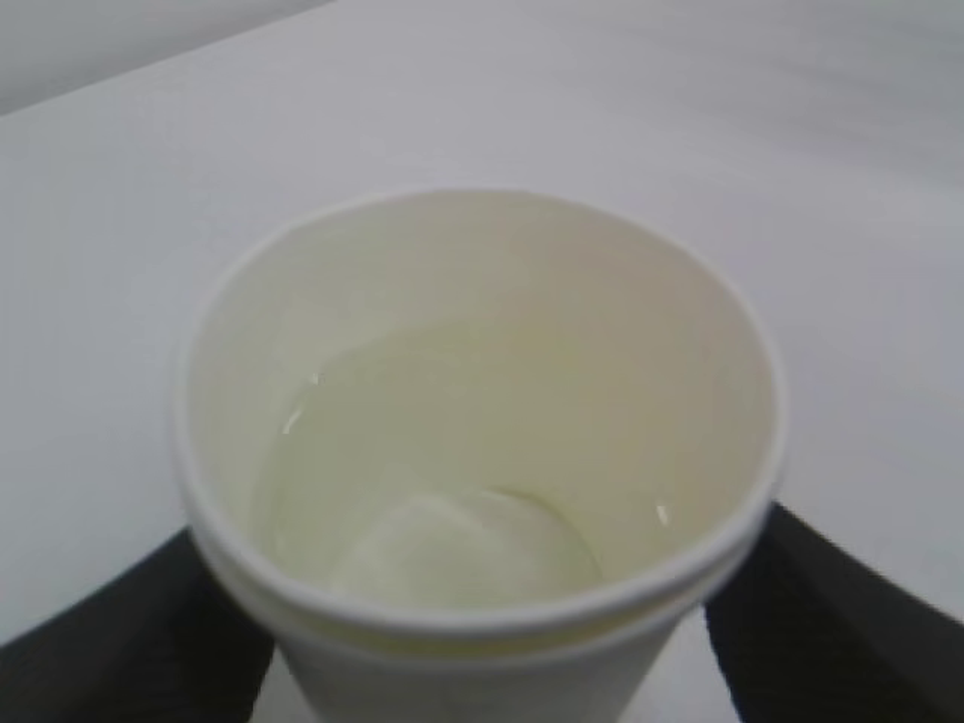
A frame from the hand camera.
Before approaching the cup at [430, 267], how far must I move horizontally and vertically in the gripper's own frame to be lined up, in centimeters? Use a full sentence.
The sideways and vertical offset from the gripper's axis to the cup at [430, 267] is 1.1 centimeters to the left and 3.9 centimeters up.
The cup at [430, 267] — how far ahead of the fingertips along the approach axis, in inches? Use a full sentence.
Moving straight along its axis, the tool tip reaches the level of the cup at [430, 267] after 0.8 inches.
